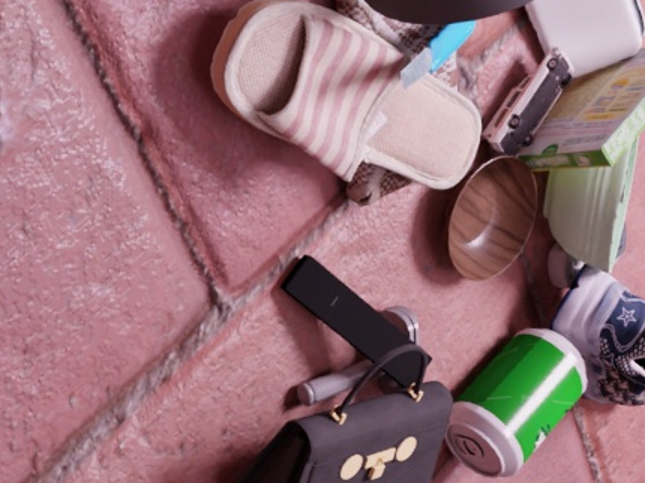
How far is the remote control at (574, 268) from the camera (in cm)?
141.9
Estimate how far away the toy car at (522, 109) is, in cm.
127.4
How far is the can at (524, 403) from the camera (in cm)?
132.1
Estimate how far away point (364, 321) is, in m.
1.129
